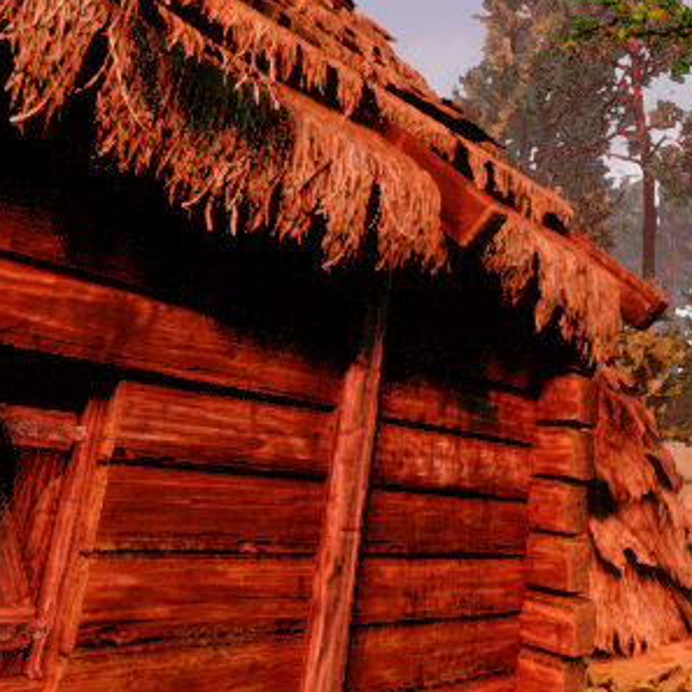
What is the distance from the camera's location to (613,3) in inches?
429

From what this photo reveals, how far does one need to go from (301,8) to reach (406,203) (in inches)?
108

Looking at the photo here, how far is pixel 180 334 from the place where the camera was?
11.2ft

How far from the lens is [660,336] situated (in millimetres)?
36869

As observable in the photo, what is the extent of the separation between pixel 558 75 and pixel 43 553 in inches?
2951

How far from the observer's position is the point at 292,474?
12.6 feet

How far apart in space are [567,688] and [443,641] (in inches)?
39.2

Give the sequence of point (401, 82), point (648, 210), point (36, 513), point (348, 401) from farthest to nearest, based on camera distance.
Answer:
point (648, 210) > point (401, 82) > point (348, 401) > point (36, 513)

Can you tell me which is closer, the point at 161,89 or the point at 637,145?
the point at 161,89

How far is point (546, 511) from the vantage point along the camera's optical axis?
5120mm

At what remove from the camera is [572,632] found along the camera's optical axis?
4.85 metres

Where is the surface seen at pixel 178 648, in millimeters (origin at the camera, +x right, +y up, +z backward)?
(-723, -1313, -3445)

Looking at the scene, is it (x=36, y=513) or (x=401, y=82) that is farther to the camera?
(x=401, y=82)

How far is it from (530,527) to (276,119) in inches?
132

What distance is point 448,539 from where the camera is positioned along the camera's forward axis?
4.64 metres

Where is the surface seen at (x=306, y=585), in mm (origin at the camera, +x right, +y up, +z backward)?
(-185, -1193, -3895)

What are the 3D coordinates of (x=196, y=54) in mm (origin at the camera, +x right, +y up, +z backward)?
(-630, 1257, -3142)

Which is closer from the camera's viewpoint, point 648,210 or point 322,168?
point 322,168

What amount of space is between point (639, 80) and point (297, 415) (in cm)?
7577

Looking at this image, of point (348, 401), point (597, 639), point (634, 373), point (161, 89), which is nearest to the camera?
point (161, 89)

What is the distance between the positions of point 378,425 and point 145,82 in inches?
87.9

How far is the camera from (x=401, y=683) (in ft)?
14.2

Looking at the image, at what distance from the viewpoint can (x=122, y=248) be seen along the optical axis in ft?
10.7
